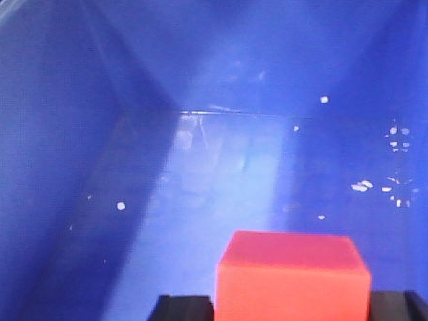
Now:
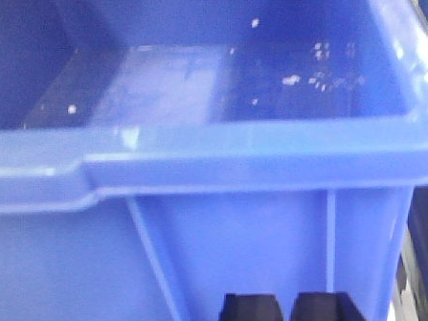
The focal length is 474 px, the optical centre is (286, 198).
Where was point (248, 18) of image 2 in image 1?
[318, 92]
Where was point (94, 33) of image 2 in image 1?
[146, 94]
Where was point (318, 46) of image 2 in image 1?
[394, 132]
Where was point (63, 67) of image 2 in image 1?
[112, 136]
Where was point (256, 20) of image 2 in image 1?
[326, 97]
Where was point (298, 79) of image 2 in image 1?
[370, 185]
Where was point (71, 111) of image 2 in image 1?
[120, 207]
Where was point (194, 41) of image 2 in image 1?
[255, 111]
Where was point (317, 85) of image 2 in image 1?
[392, 198]
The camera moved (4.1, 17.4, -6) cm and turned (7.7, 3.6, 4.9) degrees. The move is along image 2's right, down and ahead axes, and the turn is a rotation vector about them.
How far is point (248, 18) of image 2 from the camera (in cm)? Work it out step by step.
Match in image 1: (318, 92)
Lens distortion: small
With the camera's turn undone = (318, 92) rotated by (-7.7, -3.6, -4.9) degrees = (282, 156)
Parallax in y = 156 - 18 = 138 px
Pixels from centre = 156 - 198 = -42 px
Depth = (focal length · move down - pixels from centre · move ahead) / parallax = (474 · 17.4 - (-42) · (-6)) / 138 = (8247.6 - 252) / 138 = 7995.6 / 138 = 57.9 cm
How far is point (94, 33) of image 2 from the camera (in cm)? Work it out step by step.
Match in image 1: (146, 94)
Lens distortion: small
With the camera's turn undone = (146, 94) rotated by (-7.7, -3.6, -4.9) degrees = (110, 171)
Parallax in y = 171 - 33 = 138 px
Pixels from centre = 171 - 198 = -27 px
Depth = (focal length · move down - pixels from centre · move ahead) / parallax = (474 · 17.4 - (-27) · (-6)) / 138 = (8247.6 - 162) / 138 = 8085.6 / 138 = 58.6 cm
